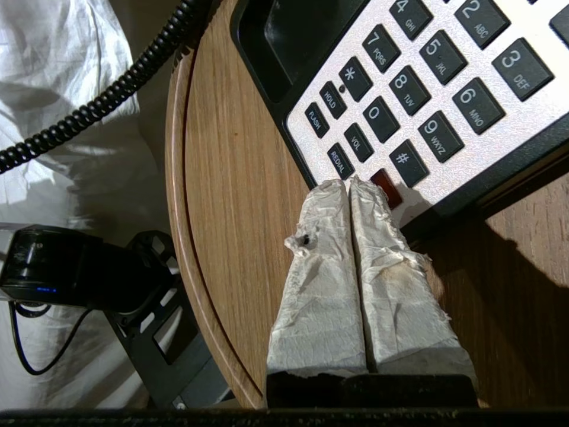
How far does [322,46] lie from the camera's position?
15.7 cm

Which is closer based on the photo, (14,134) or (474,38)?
(474,38)

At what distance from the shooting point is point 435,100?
0.121 m

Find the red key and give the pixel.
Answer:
(386, 187)

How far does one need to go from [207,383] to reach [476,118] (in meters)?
0.431

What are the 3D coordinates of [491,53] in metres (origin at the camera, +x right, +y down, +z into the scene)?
(0.061, -0.047, 0.106)

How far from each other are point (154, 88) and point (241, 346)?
0.355 m

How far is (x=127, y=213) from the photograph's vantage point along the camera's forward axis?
588 millimetres

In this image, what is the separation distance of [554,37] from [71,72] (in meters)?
0.463

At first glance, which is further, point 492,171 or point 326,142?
point 326,142

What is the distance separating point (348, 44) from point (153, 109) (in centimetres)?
41.9

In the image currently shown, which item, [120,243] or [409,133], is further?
[120,243]

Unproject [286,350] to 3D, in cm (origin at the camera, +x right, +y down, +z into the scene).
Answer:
(0.1, 2.7, 7.4)

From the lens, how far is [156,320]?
0.521 meters

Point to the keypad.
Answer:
(431,101)

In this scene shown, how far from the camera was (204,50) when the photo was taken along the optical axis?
28.0cm

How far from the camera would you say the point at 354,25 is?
0.142 metres

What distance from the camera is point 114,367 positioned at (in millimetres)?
750

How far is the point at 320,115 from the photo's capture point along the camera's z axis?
162mm
